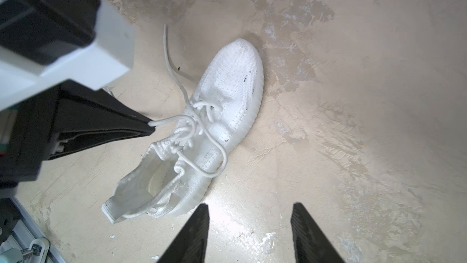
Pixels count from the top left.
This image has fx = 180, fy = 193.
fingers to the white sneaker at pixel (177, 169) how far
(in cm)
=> 13.3 cm
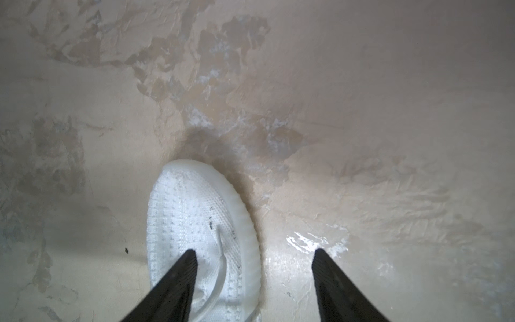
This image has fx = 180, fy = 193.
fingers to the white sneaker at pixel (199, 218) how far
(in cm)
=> 5.8 cm
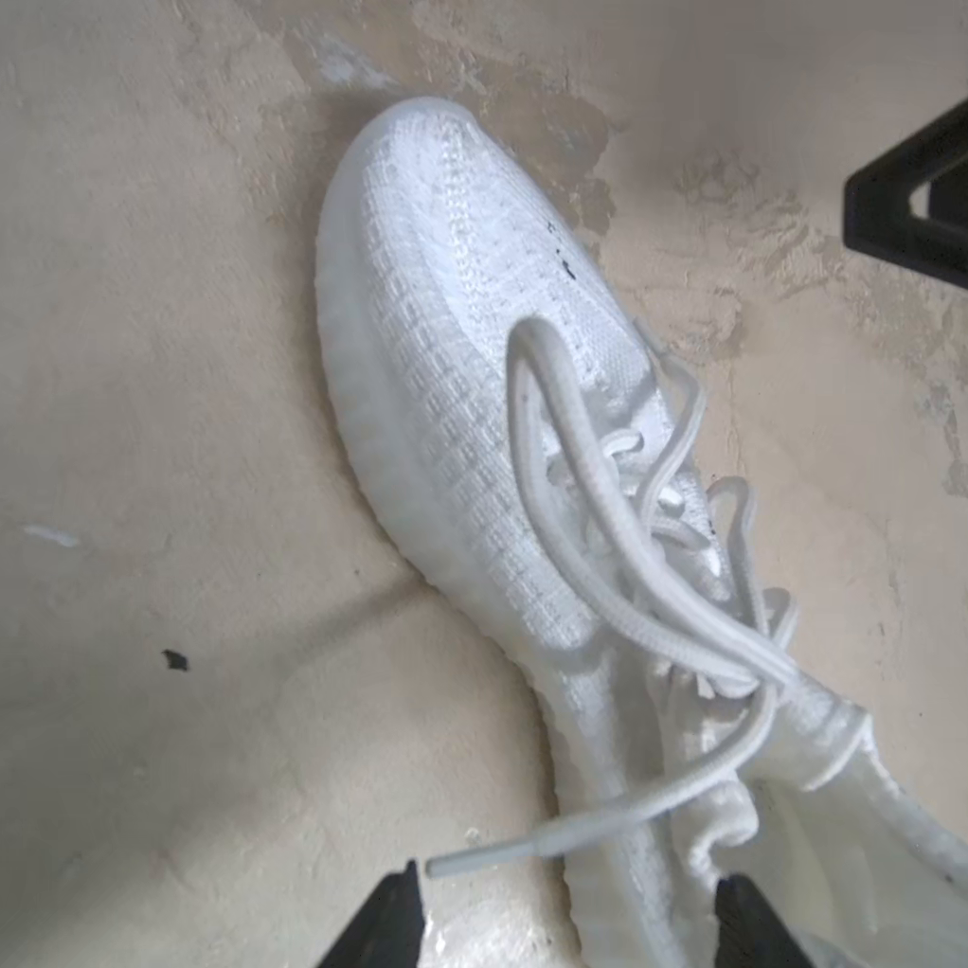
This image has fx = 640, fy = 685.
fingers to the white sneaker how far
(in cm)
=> 11.1 cm
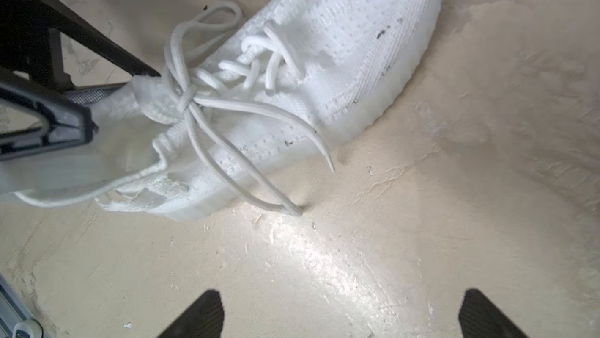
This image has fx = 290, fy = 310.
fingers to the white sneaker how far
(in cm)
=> 11.8 cm
